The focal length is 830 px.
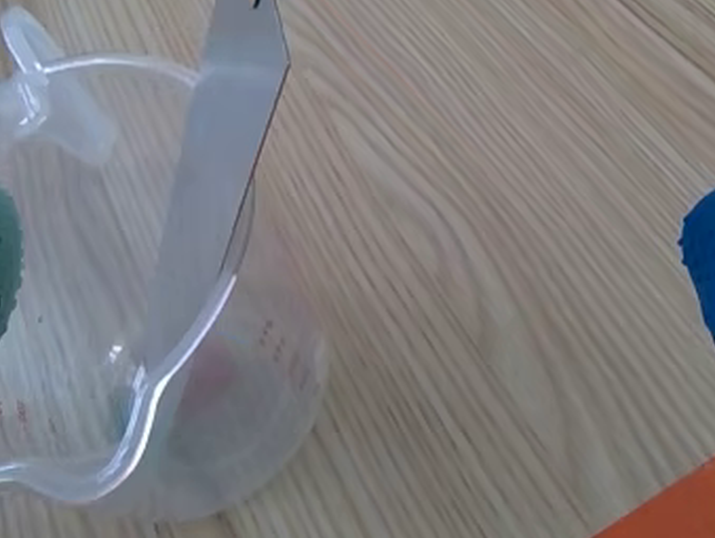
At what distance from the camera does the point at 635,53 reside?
0.255 metres

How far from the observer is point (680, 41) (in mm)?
253

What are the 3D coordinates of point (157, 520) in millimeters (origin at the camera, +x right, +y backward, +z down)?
(-52, -229, 66)

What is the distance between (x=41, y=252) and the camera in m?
0.284

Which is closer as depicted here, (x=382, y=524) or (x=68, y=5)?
(x=382, y=524)

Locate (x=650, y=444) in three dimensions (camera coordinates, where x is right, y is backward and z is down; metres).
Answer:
(0.072, -0.201, 0.043)

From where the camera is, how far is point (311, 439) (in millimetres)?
227

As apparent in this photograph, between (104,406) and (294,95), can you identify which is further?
(294,95)

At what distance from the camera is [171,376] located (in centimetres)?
14.4

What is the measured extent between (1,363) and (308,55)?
0.142 m

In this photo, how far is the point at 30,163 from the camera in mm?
201

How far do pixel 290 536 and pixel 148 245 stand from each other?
4.17 inches

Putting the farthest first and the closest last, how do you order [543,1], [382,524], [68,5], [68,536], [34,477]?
[68,5], [543,1], [68,536], [382,524], [34,477]

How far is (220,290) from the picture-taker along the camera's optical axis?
15.1cm

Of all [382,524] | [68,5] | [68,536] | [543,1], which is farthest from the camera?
[68,5]

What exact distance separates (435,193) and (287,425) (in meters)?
0.082

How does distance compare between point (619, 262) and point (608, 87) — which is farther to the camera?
point (608, 87)

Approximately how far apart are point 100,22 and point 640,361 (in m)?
0.247

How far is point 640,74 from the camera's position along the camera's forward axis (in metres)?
0.252

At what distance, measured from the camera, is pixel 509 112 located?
258mm

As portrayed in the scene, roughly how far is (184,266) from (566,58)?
154 millimetres

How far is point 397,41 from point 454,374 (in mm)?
125

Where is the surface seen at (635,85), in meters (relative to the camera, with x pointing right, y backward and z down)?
(0.088, -0.250, -0.058)
